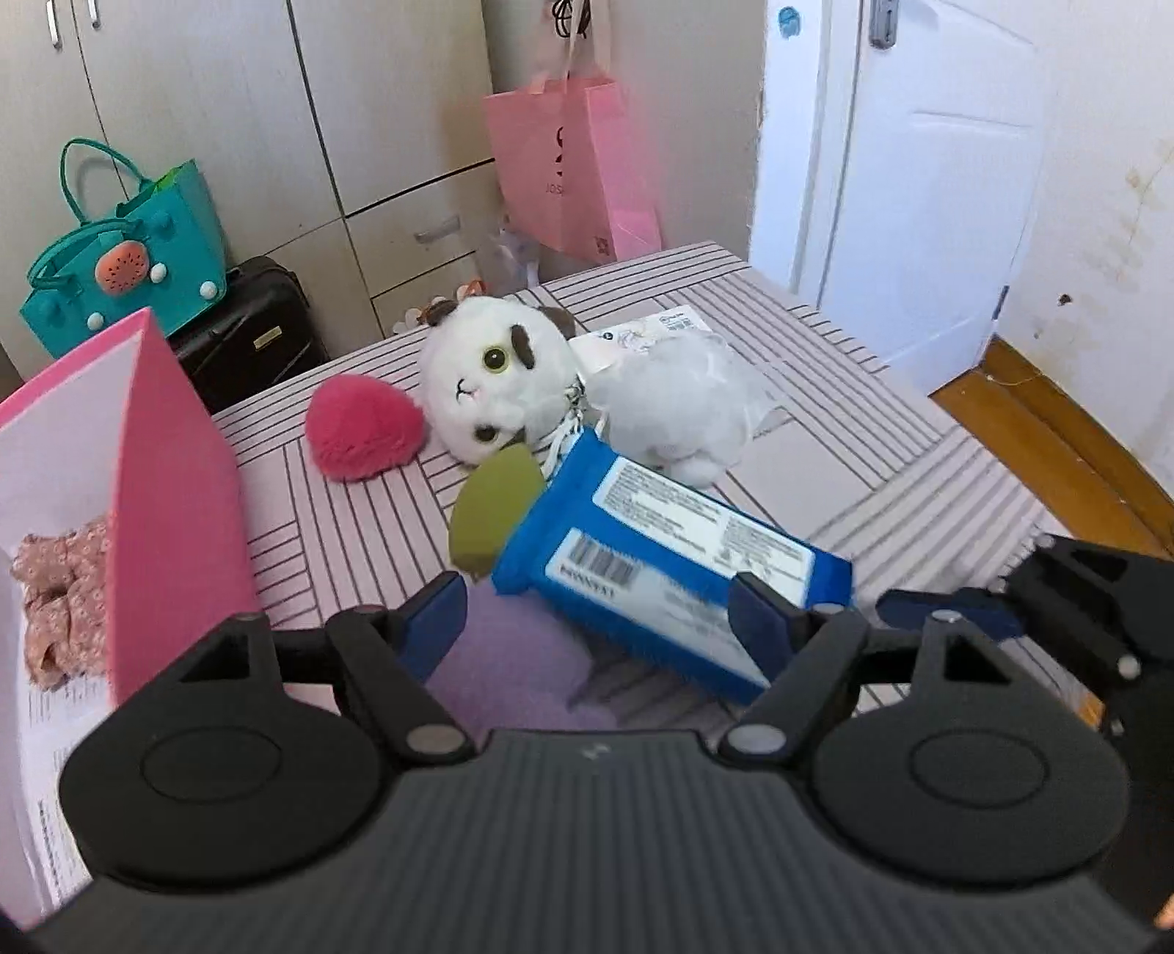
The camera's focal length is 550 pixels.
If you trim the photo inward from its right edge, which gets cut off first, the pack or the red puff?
the pack
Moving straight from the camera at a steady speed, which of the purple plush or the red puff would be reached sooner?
the purple plush
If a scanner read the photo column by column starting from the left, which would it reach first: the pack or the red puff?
the red puff
